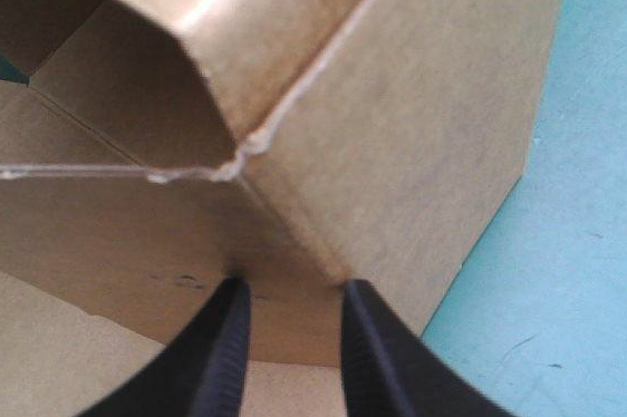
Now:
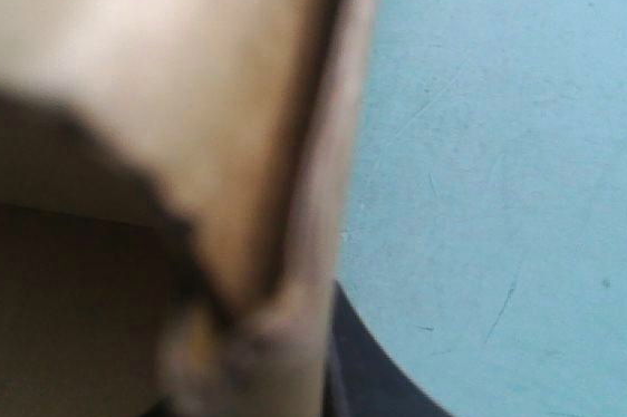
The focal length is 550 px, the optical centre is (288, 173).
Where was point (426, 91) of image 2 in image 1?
out of view
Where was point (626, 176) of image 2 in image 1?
out of view
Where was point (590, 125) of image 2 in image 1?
out of view
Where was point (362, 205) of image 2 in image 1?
[561, 116]
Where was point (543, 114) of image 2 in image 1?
out of view
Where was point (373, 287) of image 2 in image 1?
[553, 190]
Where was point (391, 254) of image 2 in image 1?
[579, 165]
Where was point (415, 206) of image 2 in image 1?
[618, 125]
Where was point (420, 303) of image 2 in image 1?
[596, 213]
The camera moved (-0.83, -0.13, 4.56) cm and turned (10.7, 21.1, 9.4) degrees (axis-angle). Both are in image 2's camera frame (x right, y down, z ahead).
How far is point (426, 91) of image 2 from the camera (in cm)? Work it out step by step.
In image 1: out of view, so can't triangulate
Estimated depth ≈ 27.6 cm
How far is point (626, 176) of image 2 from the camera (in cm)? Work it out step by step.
In image 1: out of view, so can't triangulate
Estimated depth ≈ 24.5 cm
